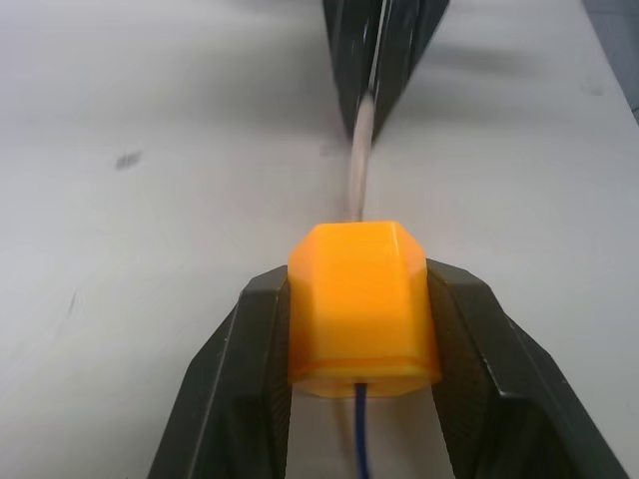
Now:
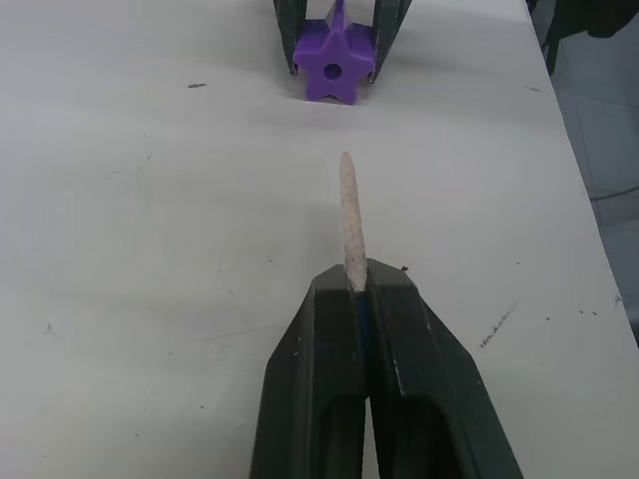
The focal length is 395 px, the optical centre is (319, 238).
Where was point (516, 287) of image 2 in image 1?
[622, 419]
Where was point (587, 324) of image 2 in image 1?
out of view
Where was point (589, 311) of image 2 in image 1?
out of view
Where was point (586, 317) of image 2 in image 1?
out of view
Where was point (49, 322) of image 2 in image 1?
out of view
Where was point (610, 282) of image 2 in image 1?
out of view
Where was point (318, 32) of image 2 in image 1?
moved
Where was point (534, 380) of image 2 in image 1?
out of view
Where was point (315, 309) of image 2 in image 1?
on the gripper
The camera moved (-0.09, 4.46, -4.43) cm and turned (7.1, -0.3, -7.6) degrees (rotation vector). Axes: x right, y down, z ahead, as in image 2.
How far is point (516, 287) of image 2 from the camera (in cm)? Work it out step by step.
Match in image 1: (622, 419)
Lens distortion: small
Without the rotation = (622, 419) rotated by (-7.1, 0.3, 7.6) degrees = (616, 526)
Shift in y = 526 - 287 = 239 px
Pixels from centre = 526 - 238 = 288 px
Depth = (focal length · move down - pixels from centre · move ahead) / shift = (395 · 4.46 - 288 · (-4.43)) / 239 = (1761.7 - (-1275.84)) / 239 = 3037.54 / 239 = 12.7 cm
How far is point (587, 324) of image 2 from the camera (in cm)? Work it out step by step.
Match in image 1: out of view, so can't triangulate
Depth ≈ 12.0 cm
